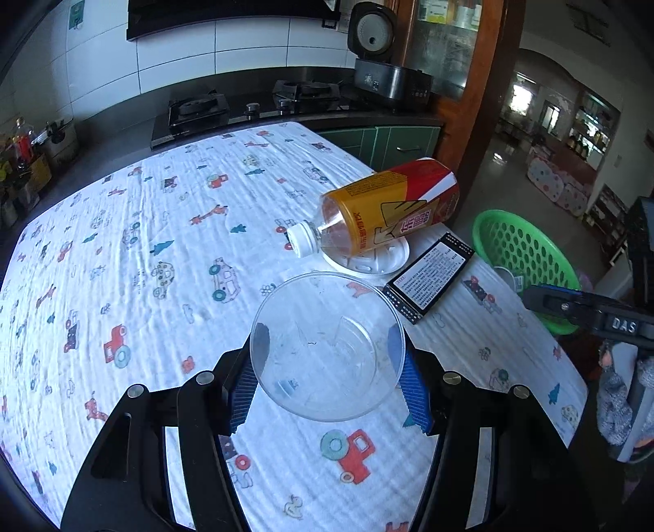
what's the gap in depth from pixel (457, 383) to pixel (210, 192)
Answer in a sentence.
Answer: From the camera, pixel (210, 192) is more distant than pixel (457, 383) by 251 millimetres.
Which one is closer up, pixel (425, 386) or pixel (132, 323)? Answer in a sentence.
Answer: Comparing how far pixel (425, 386) and pixel (132, 323) are from the camera, the nearer is pixel (425, 386).
how far away is pixel (239, 149) from the camera in this shot
Answer in a sentence.
Answer: Pixel (239, 149) appears at a camera distance of 428 millimetres.
depth of pixel (320, 143)
Answer in a sentence.
Answer: In this image, the depth of pixel (320, 143) is roughly 468 millimetres.
